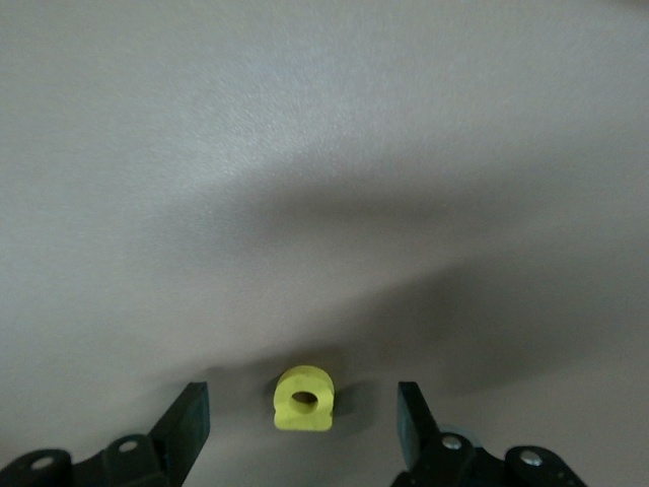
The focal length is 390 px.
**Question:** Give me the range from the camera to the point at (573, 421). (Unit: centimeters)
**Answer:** Roughly 17.0 centimeters.

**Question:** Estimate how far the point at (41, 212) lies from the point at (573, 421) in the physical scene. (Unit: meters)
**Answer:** Approximately 0.239 meters.

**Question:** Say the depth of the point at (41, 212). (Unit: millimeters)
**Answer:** 154 millimeters from the camera.

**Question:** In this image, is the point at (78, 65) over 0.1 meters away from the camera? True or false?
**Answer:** True

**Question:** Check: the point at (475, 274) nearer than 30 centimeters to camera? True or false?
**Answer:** True

